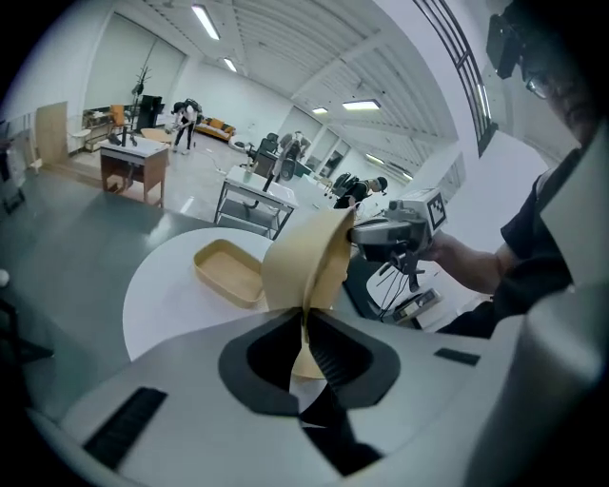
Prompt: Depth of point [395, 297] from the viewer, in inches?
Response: 47.2

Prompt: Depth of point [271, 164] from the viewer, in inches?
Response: 118.7

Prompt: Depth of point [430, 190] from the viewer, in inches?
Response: 7.9

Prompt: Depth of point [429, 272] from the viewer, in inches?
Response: 39.7

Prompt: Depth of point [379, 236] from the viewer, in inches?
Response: 8.3

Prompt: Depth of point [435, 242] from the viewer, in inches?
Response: 8.1

